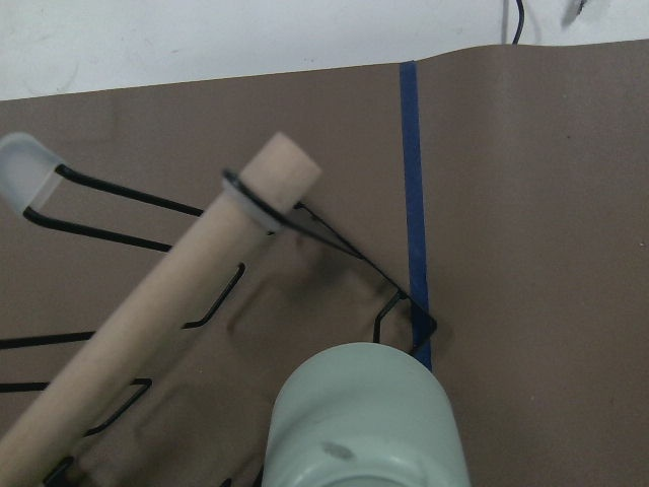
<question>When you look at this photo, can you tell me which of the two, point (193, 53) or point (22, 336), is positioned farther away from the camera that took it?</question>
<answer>Point (193, 53).</answer>
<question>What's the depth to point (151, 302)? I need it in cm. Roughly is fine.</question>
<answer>~10 centimetres.</answer>
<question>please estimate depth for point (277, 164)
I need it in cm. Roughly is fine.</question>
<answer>~10 centimetres.</answer>
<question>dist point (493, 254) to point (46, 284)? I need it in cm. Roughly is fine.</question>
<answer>~28 centimetres.</answer>
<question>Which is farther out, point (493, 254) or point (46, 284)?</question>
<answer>Point (46, 284).</answer>
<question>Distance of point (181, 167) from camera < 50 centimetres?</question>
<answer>Yes.</answer>
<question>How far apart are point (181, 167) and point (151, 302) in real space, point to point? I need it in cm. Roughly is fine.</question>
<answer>~22 centimetres.</answer>
